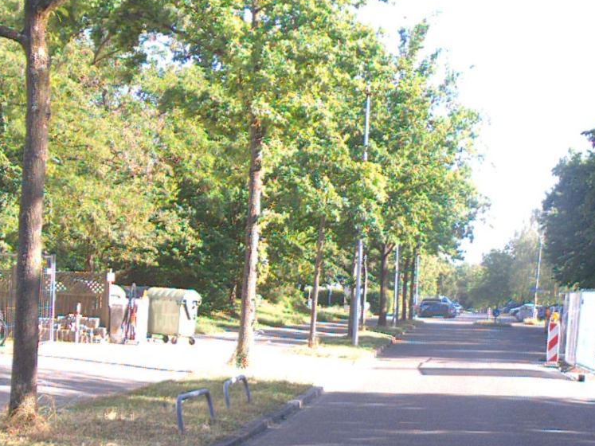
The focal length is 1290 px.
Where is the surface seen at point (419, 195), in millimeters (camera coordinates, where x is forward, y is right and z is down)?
(56016, 5302, -1133)

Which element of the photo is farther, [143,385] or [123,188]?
[123,188]

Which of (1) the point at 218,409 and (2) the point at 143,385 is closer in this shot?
(1) the point at 218,409

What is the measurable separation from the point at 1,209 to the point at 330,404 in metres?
17.9

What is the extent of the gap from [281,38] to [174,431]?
13.0m

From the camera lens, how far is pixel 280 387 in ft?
70.3

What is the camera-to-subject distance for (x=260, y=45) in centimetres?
2412

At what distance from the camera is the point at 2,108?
112 feet

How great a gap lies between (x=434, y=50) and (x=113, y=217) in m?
34.2

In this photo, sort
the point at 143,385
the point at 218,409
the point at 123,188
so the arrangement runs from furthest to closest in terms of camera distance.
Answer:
1. the point at 123,188
2. the point at 143,385
3. the point at 218,409

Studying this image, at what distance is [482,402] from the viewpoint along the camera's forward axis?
66.6ft

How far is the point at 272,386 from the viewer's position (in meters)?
21.1

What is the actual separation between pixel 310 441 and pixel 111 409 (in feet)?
8.66

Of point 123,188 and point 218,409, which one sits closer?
point 218,409

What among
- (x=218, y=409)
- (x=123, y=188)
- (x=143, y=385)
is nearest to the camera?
(x=218, y=409)

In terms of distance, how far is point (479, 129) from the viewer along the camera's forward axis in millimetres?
71653

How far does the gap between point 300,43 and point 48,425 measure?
36.8ft

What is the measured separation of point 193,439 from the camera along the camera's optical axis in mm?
13005

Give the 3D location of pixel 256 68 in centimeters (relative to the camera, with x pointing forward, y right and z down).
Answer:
(2491, -78, -283)

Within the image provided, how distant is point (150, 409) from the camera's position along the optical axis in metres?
15.6

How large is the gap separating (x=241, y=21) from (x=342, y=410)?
24.6ft

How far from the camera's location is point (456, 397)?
21388 mm

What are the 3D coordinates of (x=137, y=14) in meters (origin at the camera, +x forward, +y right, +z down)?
(26.56, -3.27, -4.05)
